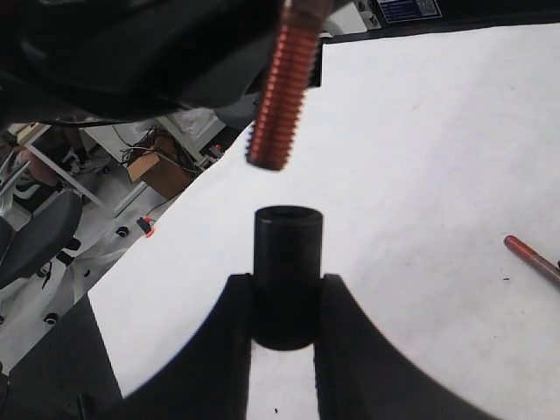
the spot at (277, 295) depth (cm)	10.9
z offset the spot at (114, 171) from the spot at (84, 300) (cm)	268.8
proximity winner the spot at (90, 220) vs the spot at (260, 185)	spot at (260, 185)
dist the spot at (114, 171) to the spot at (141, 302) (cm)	302.2
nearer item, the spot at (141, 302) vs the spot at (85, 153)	spot at (141, 302)
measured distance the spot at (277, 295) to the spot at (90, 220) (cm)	313.2
